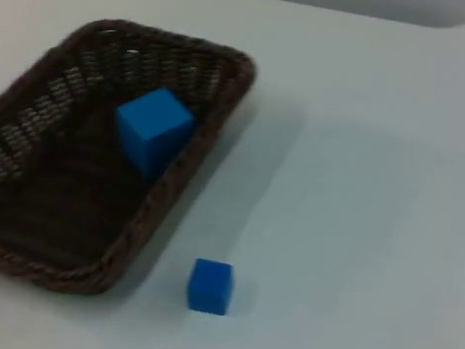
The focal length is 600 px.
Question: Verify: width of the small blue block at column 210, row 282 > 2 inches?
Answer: No

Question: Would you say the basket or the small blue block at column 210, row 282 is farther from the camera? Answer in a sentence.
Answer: Of the two, the basket and the small blue block at column 210, row 282, the farther is the basket.

